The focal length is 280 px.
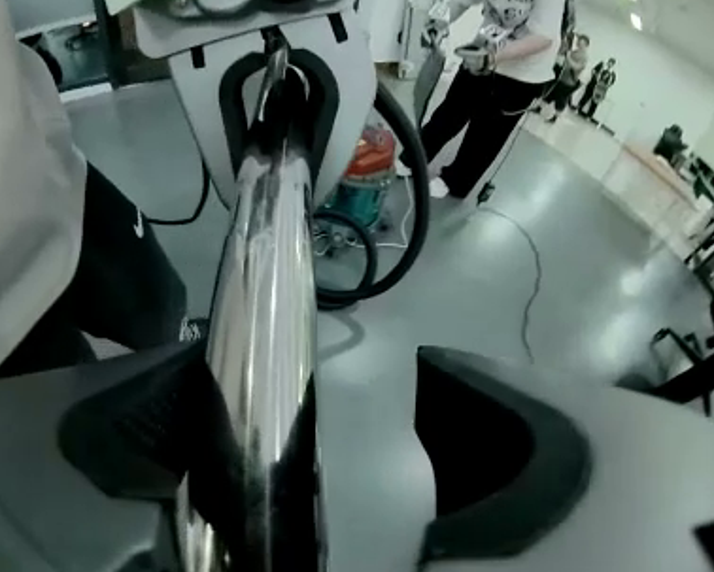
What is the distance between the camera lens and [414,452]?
87.9 cm

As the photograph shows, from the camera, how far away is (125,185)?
1.081 metres

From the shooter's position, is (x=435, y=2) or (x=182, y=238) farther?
(x=435, y=2)

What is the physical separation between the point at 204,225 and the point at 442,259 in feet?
3.560

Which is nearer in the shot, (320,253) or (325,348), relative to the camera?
(325,348)

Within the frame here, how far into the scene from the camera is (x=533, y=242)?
5.140 feet

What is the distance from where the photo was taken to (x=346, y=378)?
0.954m

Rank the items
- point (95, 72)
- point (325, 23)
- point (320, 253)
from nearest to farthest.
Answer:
point (325, 23), point (320, 253), point (95, 72)

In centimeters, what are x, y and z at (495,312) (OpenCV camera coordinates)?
(59.9, 13.1, 123.7)

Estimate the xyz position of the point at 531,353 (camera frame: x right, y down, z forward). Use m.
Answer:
(0.722, 0.306, 1.160)

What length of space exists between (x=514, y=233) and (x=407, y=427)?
123.2 centimetres

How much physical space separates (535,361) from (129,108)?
2.915 metres

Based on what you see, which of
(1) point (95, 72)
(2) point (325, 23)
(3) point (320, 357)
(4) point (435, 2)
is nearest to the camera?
(2) point (325, 23)

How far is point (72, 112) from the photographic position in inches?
49.81

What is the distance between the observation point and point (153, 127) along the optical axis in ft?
4.509

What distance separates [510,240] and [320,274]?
109.3cm

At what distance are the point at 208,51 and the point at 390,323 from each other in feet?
3.455

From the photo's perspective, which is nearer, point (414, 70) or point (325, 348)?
point (325, 348)

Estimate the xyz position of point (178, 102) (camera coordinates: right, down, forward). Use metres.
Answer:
(-1.343, -1.338, 1.591)

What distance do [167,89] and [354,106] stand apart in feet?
8.760

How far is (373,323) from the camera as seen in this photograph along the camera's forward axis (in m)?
1.080

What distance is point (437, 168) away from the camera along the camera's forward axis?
1.738m

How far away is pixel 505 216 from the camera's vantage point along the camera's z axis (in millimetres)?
1646
